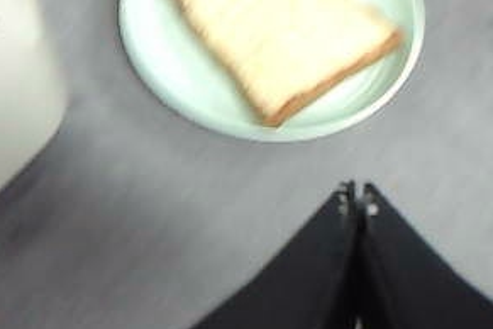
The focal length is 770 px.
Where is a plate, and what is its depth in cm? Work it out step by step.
Location: (180, 70)
Endpoints: (119, 16), (424, 16)
Apparent size = 424 - 119 = 305 px
Real size ≈ 20.8 cm
Distance = focal length × real size / apparent size = 770 × 20.8 / 305 = 52.5 cm
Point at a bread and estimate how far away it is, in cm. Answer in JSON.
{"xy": [263, 0], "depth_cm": 53.1}
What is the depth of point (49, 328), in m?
0.416
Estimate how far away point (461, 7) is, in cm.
57.5
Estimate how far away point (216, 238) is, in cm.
45.5
